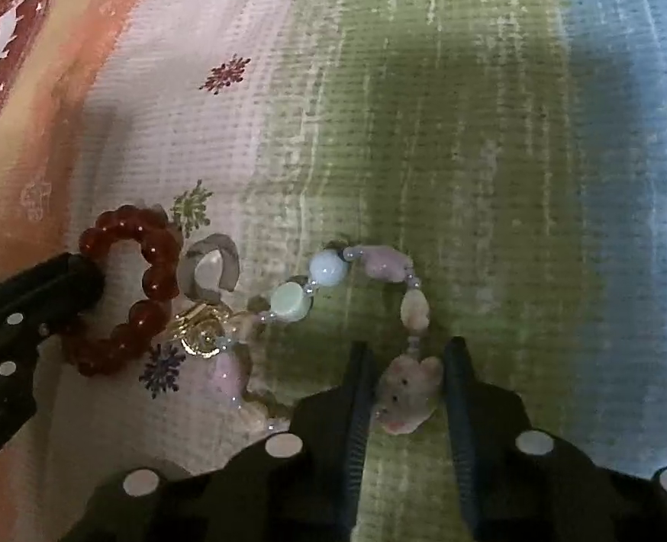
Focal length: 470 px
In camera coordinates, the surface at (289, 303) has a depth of 5.3 inches.
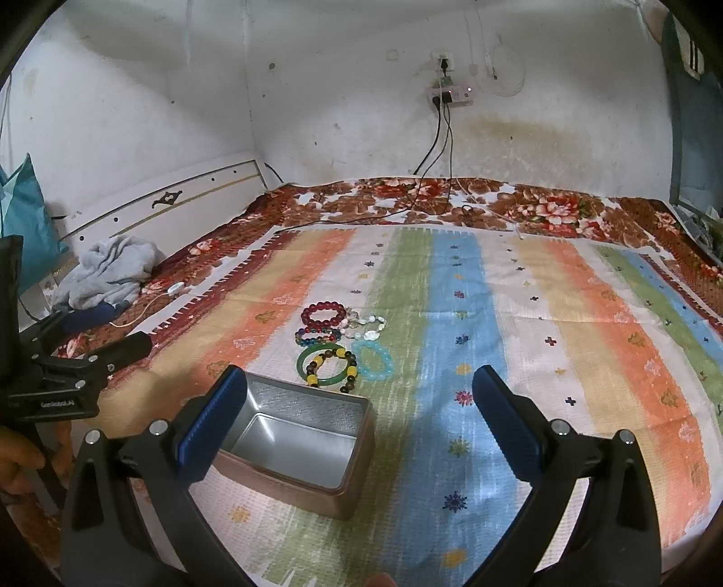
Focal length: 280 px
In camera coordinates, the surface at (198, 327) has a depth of 17.6 inches.
